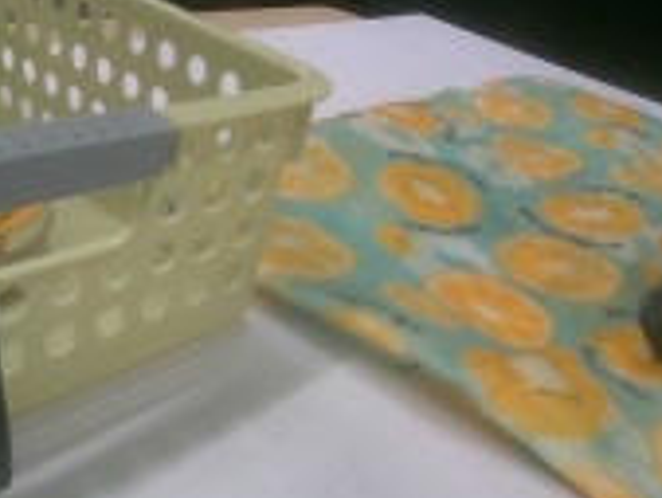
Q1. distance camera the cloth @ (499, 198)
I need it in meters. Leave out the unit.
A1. 0.392

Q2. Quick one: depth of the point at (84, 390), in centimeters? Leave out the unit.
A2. 23.0

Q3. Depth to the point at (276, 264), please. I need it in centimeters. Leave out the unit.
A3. 30.8

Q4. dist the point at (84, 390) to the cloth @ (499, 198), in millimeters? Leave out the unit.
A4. 225

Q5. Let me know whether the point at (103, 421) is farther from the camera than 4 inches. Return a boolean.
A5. true

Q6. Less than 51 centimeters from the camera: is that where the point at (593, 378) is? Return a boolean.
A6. true

